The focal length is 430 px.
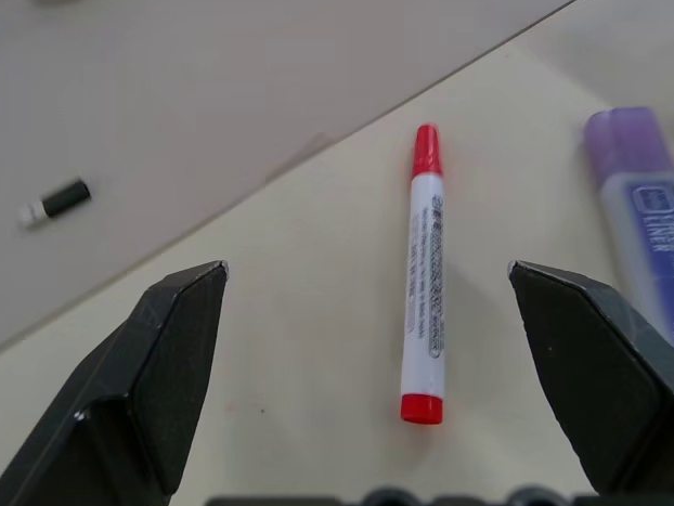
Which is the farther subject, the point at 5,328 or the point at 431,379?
the point at 5,328

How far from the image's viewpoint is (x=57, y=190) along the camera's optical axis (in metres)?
0.232

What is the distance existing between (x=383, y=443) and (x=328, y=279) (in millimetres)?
66

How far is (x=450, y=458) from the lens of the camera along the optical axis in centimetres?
13.6

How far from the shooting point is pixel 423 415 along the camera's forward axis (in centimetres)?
13.6

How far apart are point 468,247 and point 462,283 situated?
1.6cm

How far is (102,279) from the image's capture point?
20.0 cm

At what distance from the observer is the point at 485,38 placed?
0.778 ft

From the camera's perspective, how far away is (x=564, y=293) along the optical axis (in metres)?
0.082

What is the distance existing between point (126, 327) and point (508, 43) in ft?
0.792

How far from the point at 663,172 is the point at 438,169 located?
8.3 centimetres

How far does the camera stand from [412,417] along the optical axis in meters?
0.137

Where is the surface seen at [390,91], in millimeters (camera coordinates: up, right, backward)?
(86, 29, -229)

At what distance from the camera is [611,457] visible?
0.225 feet

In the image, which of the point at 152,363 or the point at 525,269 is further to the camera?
the point at 525,269

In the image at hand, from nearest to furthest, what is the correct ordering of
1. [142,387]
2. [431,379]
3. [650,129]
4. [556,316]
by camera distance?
[142,387]
[556,316]
[431,379]
[650,129]

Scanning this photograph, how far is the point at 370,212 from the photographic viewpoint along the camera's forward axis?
7.50 inches

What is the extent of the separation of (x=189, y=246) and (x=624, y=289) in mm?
180

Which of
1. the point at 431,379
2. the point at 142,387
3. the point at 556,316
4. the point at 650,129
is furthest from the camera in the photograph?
the point at 650,129

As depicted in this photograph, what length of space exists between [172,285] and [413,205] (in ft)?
0.400

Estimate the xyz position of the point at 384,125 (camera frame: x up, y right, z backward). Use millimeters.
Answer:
(65, 24, -217)

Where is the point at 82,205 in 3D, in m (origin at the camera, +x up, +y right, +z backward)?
(0.026, -0.136, -0.227)

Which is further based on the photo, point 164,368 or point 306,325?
point 306,325
